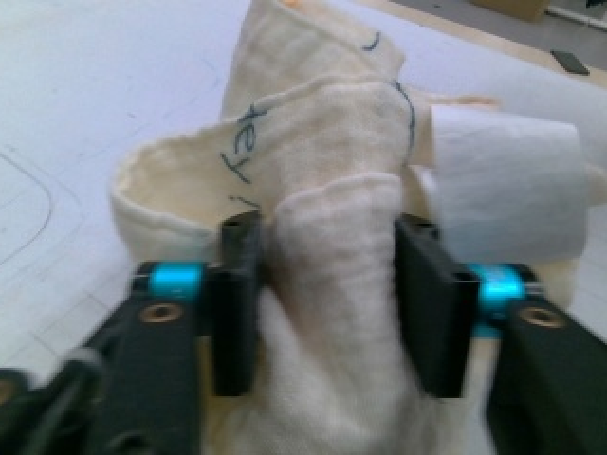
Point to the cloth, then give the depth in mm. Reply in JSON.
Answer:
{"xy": [329, 143], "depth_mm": 117}

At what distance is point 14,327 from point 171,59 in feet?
0.629

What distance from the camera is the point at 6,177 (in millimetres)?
167

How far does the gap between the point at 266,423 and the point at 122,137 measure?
0.162 metres

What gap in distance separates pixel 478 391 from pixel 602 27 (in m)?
3.018

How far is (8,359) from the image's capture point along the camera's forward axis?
0.385ft

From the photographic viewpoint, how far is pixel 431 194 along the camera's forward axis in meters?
0.116

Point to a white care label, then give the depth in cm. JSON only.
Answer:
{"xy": [501, 196], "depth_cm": 11.3}

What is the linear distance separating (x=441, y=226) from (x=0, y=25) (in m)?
0.304

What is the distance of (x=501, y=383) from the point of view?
72 millimetres

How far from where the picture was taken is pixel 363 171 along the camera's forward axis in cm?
10.8

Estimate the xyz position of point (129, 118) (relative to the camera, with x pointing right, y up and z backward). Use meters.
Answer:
(-0.090, 0.056, -0.208)

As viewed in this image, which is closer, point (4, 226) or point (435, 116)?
point (435, 116)

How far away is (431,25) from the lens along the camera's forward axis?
1.248 ft

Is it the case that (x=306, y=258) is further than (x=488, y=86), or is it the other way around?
(x=488, y=86)

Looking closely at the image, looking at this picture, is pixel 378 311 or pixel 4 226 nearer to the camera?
pixel 378 311

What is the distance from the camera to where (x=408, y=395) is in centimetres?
8.8

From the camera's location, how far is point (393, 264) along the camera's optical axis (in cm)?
9.9

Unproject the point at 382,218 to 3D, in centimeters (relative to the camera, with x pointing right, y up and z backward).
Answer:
(1.9, 0.2, -10.1)
